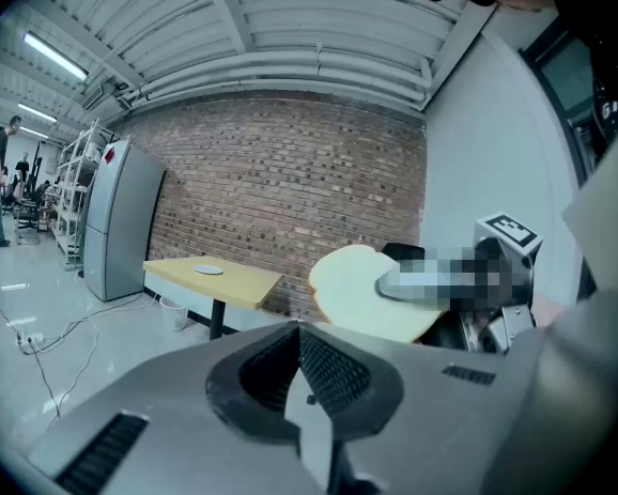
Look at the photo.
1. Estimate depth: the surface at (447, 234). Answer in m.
Around 0.973 m
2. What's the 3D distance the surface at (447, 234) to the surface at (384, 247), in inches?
Around 18.9 in
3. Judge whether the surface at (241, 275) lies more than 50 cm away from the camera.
Yes
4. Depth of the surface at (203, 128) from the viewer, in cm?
Around 136.8 cm
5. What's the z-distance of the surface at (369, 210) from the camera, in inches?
Around 52.5 in
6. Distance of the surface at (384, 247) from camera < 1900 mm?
Yes
